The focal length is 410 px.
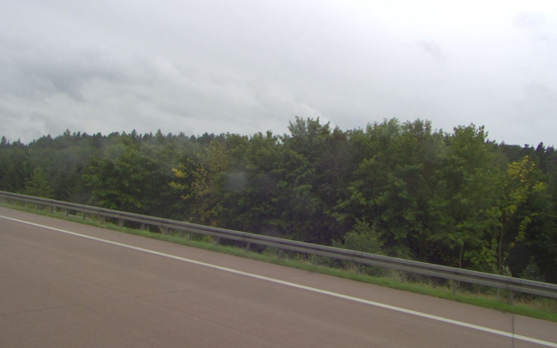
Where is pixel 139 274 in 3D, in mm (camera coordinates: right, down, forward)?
(-2722, 1892, 7739)

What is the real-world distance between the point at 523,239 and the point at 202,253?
32702 millimetres

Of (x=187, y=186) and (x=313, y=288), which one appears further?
(x=187, y=186)

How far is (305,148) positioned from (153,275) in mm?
41074

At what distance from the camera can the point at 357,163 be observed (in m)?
46.2

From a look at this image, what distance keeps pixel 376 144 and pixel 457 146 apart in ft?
24.5

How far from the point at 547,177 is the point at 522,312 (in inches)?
1482

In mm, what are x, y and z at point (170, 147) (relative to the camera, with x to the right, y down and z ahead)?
(-16618, -3866, 62476)

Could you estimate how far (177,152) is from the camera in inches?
2410

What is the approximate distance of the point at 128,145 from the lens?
203 ft

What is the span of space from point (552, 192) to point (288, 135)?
96.6 feet

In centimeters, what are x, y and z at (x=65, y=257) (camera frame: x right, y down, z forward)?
(-458, 172, 849)

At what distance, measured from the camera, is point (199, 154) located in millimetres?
52355

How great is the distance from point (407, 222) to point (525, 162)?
11546 millimetres

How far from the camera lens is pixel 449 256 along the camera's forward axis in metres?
38.4

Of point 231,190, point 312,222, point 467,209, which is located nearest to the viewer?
point 467,209

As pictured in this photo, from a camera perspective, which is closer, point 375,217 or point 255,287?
point 255,287

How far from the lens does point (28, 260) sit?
7.65 meters

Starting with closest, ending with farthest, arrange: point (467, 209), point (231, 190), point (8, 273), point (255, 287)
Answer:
point (8, 273) < point (255, 287) < point (467, 209) < point (231, 190)

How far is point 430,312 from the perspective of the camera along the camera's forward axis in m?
7.92

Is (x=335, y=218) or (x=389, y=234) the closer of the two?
(x=389, y=234)

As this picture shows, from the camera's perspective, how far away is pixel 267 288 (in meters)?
8.11

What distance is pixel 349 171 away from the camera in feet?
137
